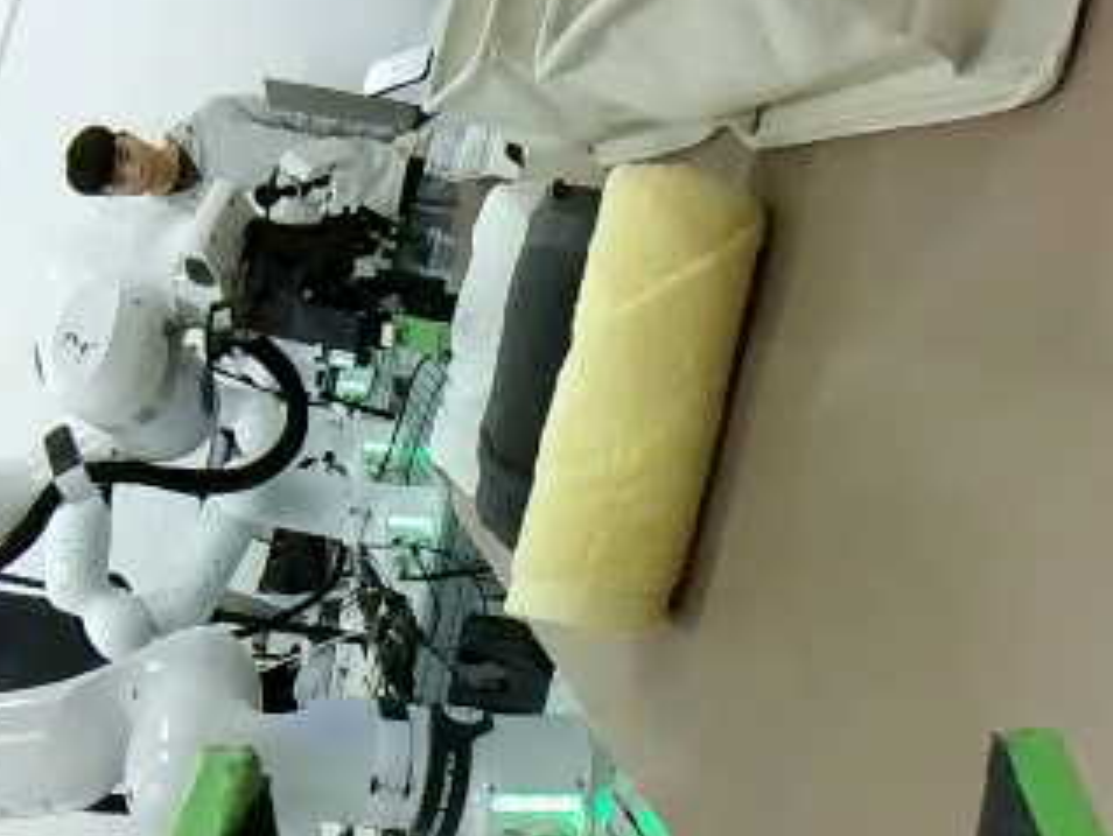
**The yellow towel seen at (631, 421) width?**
7.4 cm

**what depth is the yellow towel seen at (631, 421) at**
55.6 cm

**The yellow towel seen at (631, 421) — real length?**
20.9 cm

